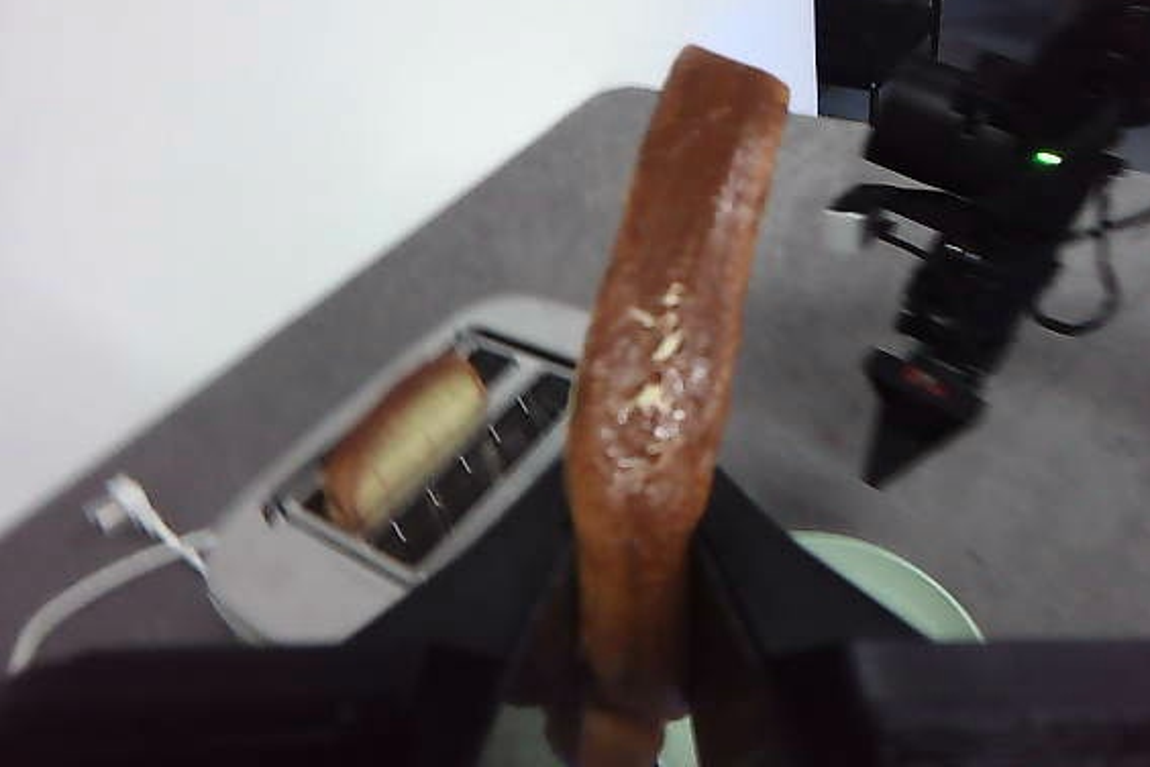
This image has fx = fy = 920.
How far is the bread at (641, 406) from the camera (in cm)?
9.6
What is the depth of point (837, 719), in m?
0.059
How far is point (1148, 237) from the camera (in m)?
0.845
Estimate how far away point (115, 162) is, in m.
0.748
